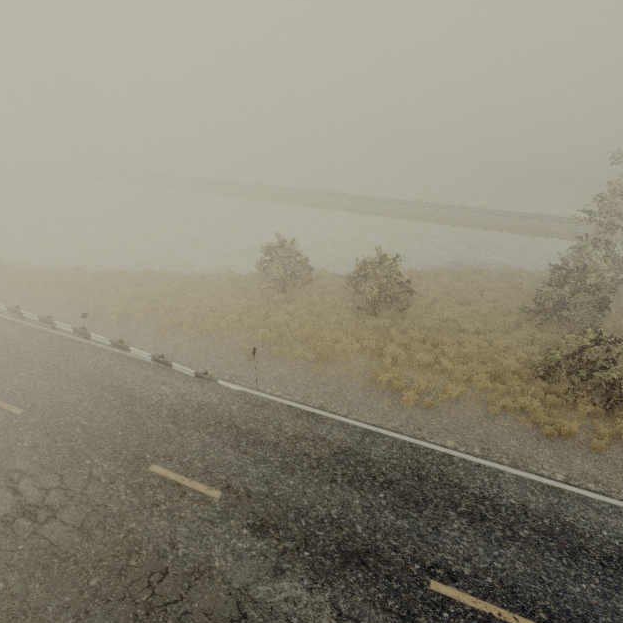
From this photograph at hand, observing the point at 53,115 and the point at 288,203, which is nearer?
the point at 288,203

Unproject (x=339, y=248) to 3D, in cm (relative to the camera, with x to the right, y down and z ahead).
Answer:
(226, -512, 2596)

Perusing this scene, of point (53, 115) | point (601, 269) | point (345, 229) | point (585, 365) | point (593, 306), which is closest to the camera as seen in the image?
point (585, 365)

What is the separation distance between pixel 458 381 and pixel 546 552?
5824 millimetres

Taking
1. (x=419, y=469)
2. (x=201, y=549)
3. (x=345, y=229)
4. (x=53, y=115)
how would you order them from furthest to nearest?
(x=53, y=115), (x=345, y=229), (x=419, y=469), (x=201, y=549)

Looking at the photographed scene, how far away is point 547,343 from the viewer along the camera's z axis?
15.0 meters

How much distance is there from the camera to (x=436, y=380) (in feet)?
40.4

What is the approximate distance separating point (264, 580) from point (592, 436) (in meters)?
10.9

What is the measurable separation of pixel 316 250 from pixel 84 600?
22378 millimetres

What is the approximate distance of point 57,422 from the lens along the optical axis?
9.95 m

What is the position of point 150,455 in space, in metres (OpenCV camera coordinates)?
(-4.59, 4.10, 9.09)

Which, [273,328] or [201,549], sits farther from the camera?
[273,328]

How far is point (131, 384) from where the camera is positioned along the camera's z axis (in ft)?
37.8

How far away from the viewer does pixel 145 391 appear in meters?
11.2

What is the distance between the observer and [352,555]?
23.4 ft

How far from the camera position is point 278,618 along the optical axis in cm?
623

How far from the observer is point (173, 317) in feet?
49.0

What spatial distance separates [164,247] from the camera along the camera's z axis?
83.0 feet

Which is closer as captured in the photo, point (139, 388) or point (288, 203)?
point (139, 388)
